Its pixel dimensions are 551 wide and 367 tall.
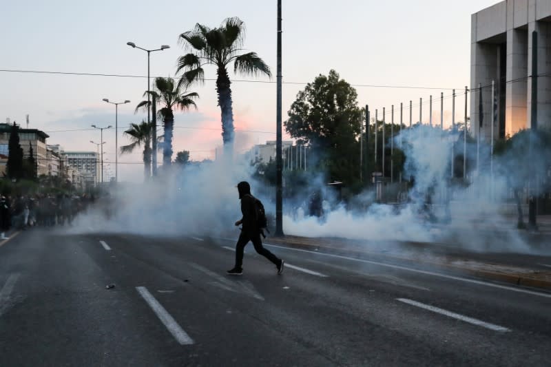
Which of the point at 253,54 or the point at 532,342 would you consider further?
the point at 253,54

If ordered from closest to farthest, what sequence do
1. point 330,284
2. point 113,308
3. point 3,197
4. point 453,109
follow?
point 113,308 < point 330,284 < point 3,197 < point 453,109

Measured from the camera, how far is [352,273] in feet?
37.1

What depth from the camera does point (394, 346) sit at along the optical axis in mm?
5719

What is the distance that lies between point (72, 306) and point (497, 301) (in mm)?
5893

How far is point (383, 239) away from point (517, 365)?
15.5 m

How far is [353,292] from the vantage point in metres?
8.93

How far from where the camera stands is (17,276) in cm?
1080

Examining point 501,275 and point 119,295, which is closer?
point 119,295

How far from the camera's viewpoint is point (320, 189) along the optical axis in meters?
30.6

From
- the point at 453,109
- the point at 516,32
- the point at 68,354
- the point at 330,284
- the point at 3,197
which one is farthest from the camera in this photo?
the point at 516,32

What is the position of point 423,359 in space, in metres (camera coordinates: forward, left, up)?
(5.28, -1.35, -1.60)

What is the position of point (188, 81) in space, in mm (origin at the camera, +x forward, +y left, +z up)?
(27125, 4079, 4773)

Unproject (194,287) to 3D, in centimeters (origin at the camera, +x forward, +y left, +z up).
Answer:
(948, 132, -170)

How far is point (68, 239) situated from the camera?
803 inches

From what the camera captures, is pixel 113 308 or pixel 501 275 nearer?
pixel 113 308

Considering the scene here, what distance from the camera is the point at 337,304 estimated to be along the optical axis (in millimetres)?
7969

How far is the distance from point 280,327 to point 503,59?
52.7 m

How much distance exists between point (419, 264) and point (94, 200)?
3423 centimetres

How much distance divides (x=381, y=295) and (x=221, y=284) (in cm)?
269

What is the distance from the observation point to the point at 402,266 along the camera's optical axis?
41.4 feet

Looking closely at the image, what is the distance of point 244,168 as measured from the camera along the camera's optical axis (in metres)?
29.2

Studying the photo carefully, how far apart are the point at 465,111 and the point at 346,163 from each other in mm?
12463
